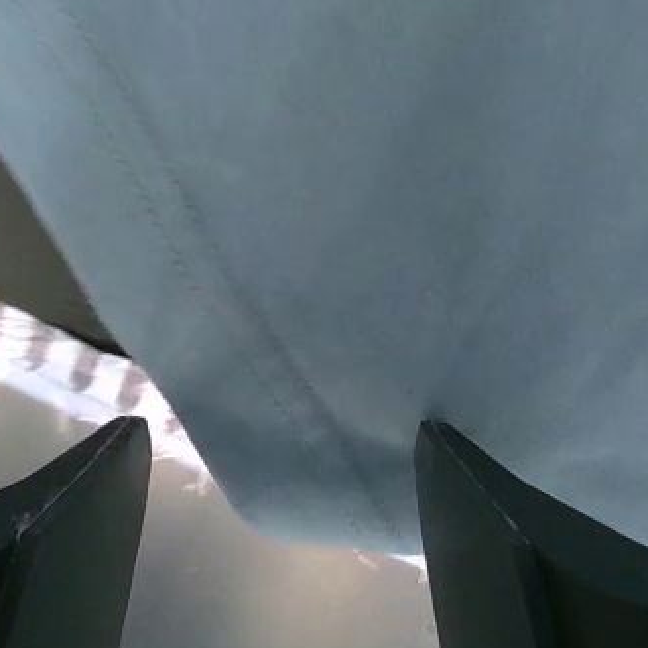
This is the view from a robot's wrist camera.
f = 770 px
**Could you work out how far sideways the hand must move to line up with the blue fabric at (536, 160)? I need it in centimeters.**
4.4 centimeters right to line up with the blue fabric at (536, 160).

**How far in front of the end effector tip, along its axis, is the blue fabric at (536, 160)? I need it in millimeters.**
26 millimeters forward.

